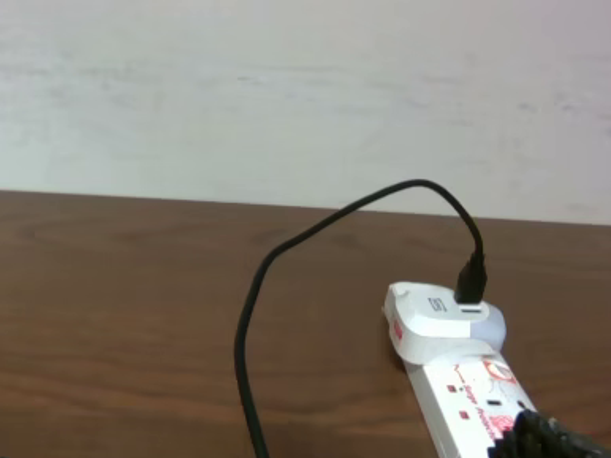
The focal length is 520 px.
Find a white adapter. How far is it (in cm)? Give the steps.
Position in the image: (447, 335)
Edges: (425, 419), (516, 383)
Size in the image = √((516 − 425)² + (419 − 383)²) = 98 px
Physical size ≈ 6.1 cm
Depth = focal length × physical size / size in the image = 520 × 6.1 / 98 = 32.4 cm
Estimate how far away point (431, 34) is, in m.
0.515
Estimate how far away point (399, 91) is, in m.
0.544
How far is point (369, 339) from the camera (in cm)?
39.6
